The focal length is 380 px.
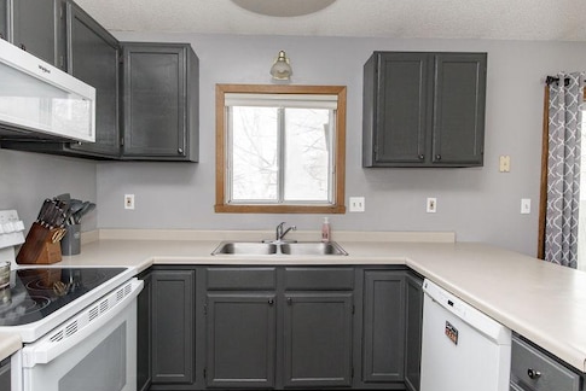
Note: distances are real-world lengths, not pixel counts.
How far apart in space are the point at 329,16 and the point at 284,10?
305 millimetres

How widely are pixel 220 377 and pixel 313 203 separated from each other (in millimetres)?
1346

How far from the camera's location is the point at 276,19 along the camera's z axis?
2.62m

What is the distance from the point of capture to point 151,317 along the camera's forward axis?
2.21m

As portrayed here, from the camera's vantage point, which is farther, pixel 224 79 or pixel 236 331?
pixel 224 79

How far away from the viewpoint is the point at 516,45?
9.42ft

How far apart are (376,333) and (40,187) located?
2125 millimetres

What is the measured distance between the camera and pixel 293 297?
2.25m

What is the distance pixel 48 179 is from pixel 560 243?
11.2 ft

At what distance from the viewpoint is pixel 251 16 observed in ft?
8.47

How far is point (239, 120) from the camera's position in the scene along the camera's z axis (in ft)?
9.45

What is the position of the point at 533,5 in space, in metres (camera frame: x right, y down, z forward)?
(1.56, -1.24, 2.52)

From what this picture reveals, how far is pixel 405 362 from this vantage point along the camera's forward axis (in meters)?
2.27

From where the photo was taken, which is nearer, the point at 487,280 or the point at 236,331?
the point at 487,280

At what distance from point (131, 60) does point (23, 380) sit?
6.41ft

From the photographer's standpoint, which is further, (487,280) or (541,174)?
(541,174)

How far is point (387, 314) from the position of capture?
2290 millimetres

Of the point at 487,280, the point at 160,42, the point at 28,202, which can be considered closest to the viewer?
the point at 487,280

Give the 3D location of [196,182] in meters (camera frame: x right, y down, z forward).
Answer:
(-0.72, -0.09, 2.82)

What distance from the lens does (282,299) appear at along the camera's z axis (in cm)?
225

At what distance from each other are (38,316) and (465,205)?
8.96ft

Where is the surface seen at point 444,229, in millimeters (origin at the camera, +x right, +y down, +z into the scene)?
(1134, 261, 2891)

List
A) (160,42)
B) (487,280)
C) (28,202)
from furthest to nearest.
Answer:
(160,42), (28,202), (487,280)
